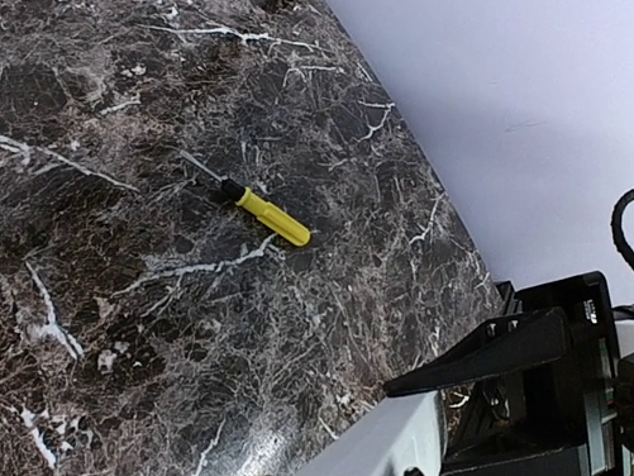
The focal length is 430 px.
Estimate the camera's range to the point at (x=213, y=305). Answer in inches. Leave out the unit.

13.0

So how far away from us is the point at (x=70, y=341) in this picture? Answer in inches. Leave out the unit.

9.6

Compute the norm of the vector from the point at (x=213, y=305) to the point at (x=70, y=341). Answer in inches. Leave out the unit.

4.6

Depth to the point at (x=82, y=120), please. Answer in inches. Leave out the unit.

11.9

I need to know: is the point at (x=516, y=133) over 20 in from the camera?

yes

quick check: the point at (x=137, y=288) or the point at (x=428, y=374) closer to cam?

point at (x=428, y=374)

